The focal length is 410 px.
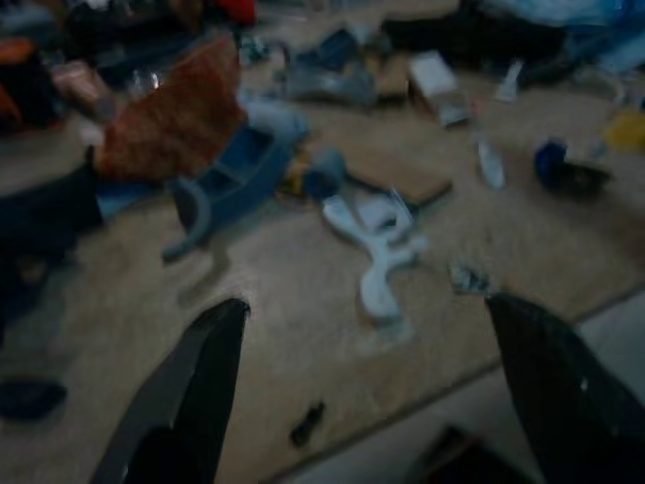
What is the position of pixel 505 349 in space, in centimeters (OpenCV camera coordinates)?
(4.4, 2.6, 9.8)

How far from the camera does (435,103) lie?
36.9 cm

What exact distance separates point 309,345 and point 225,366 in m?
0.13

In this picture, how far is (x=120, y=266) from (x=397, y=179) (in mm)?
205

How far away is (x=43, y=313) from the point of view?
0.829 feet

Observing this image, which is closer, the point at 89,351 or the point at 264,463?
the point at 264,463

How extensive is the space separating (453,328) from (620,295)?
9.2 cm

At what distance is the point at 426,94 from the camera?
14.54 inches

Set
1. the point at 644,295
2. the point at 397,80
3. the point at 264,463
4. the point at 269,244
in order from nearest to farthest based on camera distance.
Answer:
1. the point at 264,463
2. the point at 644,295
3. the point at 269,244
4. the point at 397,80

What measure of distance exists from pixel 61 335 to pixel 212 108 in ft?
0.64

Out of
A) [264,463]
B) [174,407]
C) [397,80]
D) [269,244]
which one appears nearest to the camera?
[174,407]

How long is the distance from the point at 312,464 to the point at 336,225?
145 mm

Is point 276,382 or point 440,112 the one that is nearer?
point 276,382

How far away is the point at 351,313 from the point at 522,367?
0.14 m

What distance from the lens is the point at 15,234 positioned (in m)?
0.22

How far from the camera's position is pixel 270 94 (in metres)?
0.43

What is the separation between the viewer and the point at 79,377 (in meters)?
0.22

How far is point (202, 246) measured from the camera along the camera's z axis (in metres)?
0.28

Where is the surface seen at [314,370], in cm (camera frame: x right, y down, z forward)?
(-0.5, 6.5, 20.4)

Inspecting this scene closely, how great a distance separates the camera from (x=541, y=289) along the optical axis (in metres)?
0.22

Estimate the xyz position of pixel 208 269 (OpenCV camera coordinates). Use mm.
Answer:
(-77, 18, 266)

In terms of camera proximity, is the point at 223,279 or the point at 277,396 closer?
the point at 277,396

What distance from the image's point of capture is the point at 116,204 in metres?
0.33
